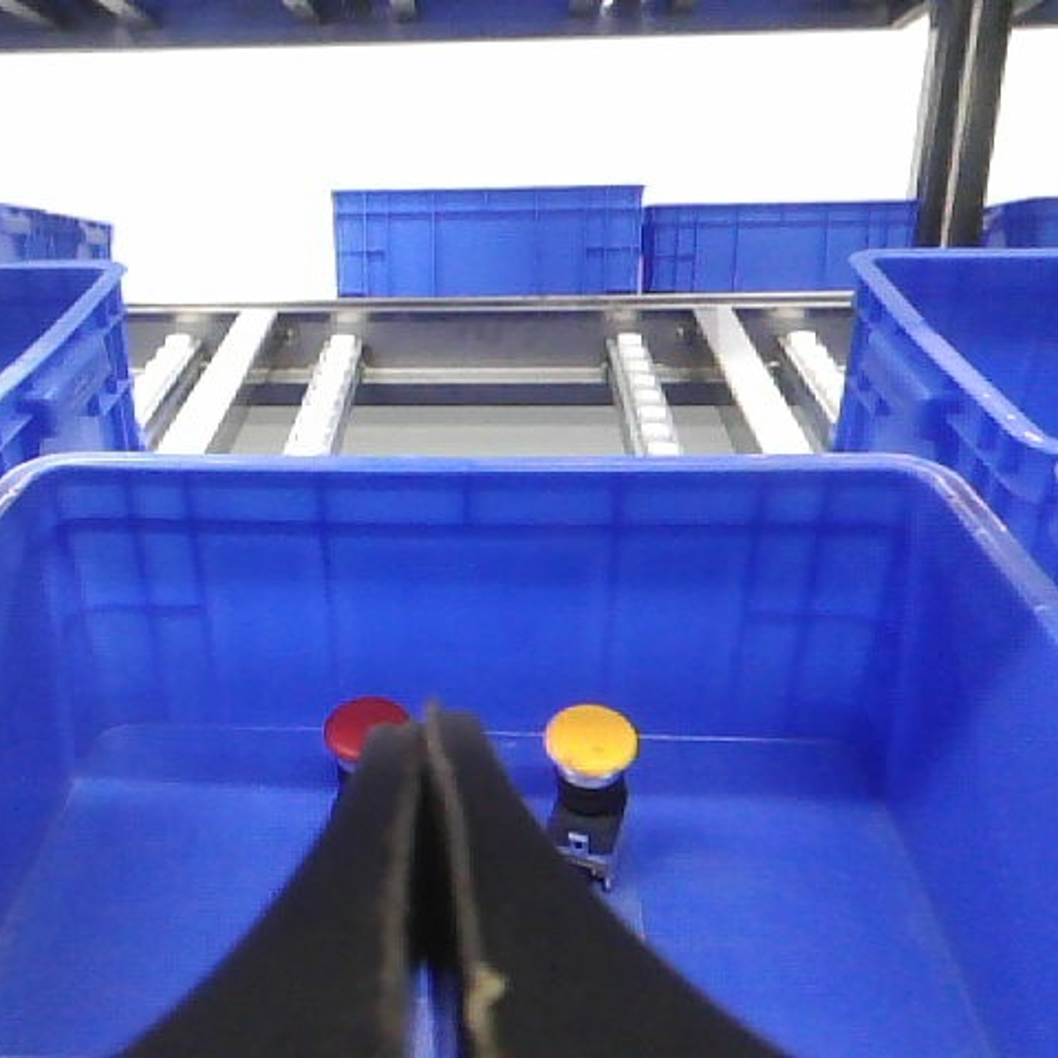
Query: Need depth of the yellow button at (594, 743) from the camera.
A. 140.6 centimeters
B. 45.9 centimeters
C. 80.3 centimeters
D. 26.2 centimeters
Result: B
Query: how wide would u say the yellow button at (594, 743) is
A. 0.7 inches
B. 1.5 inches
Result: B
